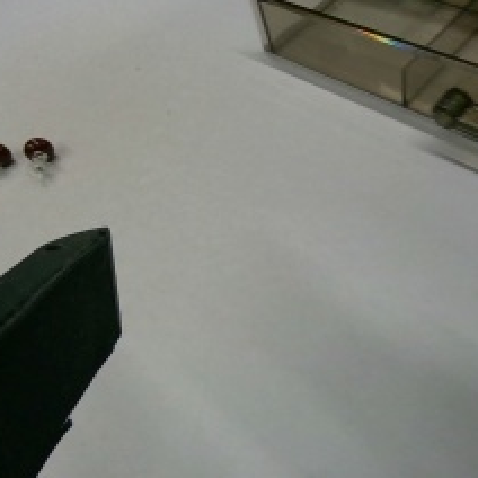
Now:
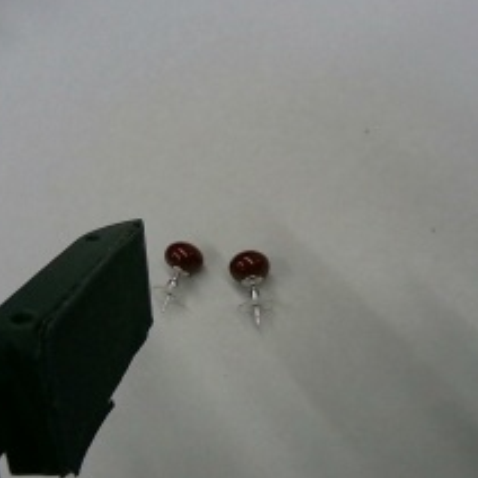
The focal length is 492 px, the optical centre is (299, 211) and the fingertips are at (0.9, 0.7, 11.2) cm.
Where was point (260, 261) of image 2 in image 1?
[45, 144]
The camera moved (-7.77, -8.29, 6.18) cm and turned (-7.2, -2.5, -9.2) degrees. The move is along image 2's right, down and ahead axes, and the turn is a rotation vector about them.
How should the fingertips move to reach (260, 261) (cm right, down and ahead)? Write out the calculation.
In image 1: (45, 144)
Lens distortion: small
Without the rotation = (45, 144) rotated by (7.2, 2.5, 9.2) degrees = (83, 43)
Shift in y = 43 - 261 = -218 px
Pixels from centre = 43 - 211 = -168 px
Depth = (focal length * move down - pixels from centre * move ahead) / shift = (492 * (-8.29) - (-168) * 6.18) / (-218) = (-4078.68 - (-1038.24)) / (-218) = -3040.44 / (-218) = 13.9 cm
Right of the camera = (x - centre x) * depth / focal length = (260 - 299) * 13.9 / 492 = -1.1 cm
Down from the camera = (y - centre y) * depth / focal length = (261 - 211) * 13.9 / 492 = 1.4 cm
Offset = (right, down, depth) - fingertips = (-1.1, 1.4, 13.9) - (0.9, 0.7, 11.2) = (-2.0, 0.7, 2.7) cm
Between the fingers? no
